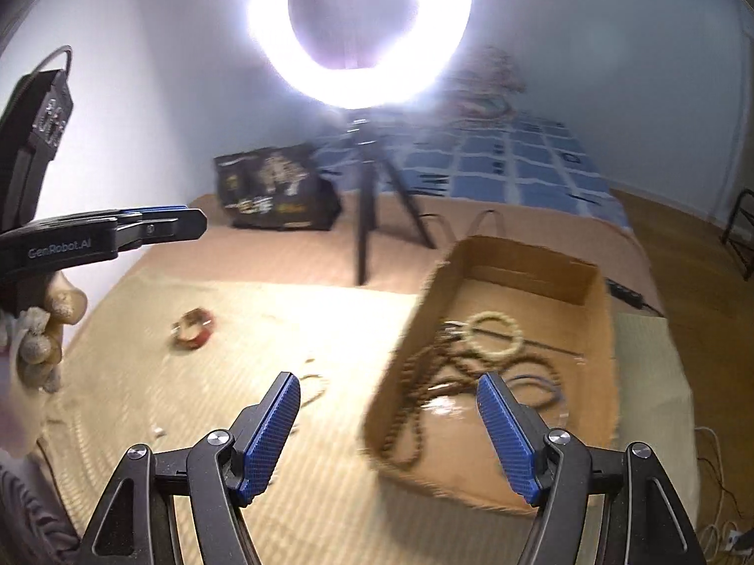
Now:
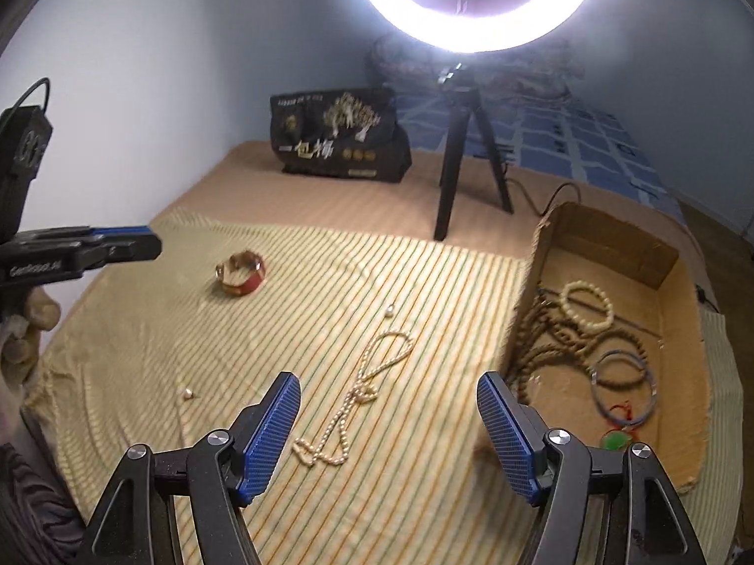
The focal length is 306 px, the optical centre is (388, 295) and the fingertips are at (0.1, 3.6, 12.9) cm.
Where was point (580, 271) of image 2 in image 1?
[493, 300]
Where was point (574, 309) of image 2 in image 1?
[478, 339]
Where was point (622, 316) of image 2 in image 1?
[533, 340]
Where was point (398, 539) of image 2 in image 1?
[317, 545]
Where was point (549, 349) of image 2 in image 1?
[447, 381]
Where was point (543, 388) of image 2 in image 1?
[439, 417]
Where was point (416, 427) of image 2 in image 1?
[328, 454]
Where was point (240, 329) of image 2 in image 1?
[195, 377]
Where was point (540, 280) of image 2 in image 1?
[444, 315]
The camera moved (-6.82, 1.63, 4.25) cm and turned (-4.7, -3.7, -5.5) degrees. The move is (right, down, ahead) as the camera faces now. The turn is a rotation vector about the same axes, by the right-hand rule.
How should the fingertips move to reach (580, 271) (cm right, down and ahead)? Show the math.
In image 1: (493, 300)
Lens distortion: too large to triangulate
Depth ≈ 28.3 cm
Right of the camera ≈ 20.8 cm
Down from the camera ≈ -2.6 cm
Offset = (right, down, depth) − fingertips = (20.8, -2.6, 28.3) − (0.1, 3.6, 12.9) = (20.7, -6.2, 15.4) cm
Between the fingers? no
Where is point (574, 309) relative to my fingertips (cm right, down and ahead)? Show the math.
In image 1: (478, 339)
Lens distortion: too large to triangulate
Depth ≈ 25.3 cm
Right of the camera ≈ 17.7 cm
Down from the camera ≈ 1.3 cm
Offset = (right, down, depth) − fingertips = (17.7, 1.3, 25.3) − (0.1, 3.6, 12.9) = (17.6, -2.3, 12.4) cm
Between the fingers? no
